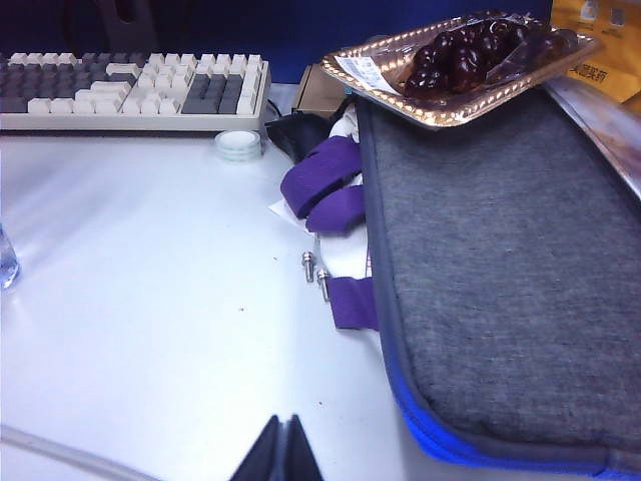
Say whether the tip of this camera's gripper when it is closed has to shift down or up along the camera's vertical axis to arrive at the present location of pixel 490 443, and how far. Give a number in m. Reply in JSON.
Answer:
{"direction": "down", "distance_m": 0.035}

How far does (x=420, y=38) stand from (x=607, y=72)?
9.87 inches

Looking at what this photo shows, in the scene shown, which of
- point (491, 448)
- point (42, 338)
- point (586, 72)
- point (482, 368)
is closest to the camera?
point (491, 448)

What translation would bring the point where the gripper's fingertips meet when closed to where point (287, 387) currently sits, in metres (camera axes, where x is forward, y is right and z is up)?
(0.156, -0.012, -0.045)

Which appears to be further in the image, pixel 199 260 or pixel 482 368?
pixel 199 260

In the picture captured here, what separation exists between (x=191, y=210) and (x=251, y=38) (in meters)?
0.35

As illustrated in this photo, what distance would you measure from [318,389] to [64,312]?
0.574 feet

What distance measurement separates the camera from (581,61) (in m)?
0.38

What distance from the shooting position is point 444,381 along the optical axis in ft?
0.58

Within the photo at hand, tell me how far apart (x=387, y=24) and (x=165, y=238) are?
44.2cm

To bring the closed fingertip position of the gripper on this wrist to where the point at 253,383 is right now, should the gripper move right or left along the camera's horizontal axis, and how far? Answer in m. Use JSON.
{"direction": "left", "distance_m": 0.031}

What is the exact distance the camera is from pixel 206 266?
0.33 metres

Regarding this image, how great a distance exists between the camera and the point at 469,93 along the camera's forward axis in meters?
0.34

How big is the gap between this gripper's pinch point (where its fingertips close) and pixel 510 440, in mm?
107

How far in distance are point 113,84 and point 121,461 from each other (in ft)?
1.43

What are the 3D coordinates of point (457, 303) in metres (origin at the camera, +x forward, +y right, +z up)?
(0.212, 0.061, -0.030)

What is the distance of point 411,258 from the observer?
236mm

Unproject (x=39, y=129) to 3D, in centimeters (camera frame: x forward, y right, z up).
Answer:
(51.9, -32.5, 12.4)

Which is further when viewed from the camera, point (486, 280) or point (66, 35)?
point (66, 35)

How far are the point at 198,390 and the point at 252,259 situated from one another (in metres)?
0.12

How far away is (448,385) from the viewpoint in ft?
0.58

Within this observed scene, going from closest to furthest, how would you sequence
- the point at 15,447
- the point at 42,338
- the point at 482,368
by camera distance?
1. the point at 482,368
2. the point at 15,447
3. the point at 42,338

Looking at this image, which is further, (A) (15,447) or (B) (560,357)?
(A) (15,447)

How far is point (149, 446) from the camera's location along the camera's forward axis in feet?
0.73

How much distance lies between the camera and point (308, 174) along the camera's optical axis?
0.36 m

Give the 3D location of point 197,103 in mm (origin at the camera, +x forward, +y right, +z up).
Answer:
(496, -139, 147)

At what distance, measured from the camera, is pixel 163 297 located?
308 mm
